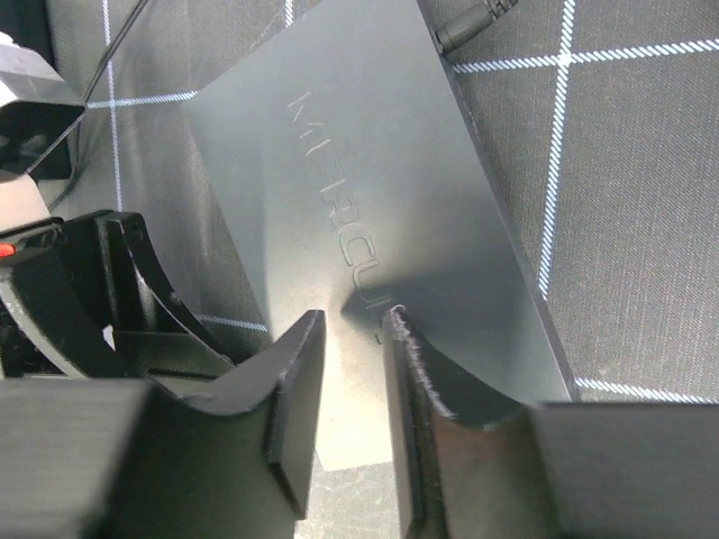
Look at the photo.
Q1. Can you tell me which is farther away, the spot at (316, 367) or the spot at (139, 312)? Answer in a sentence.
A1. The spot at (139, 312) is deeper.

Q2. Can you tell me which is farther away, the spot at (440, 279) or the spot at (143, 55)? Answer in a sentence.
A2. The spot at (143, 55) is deeper.

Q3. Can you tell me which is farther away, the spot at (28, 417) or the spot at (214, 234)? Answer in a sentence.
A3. The spot at (214, 234) is deeper.

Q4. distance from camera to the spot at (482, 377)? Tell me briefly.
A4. About 5.6 in.

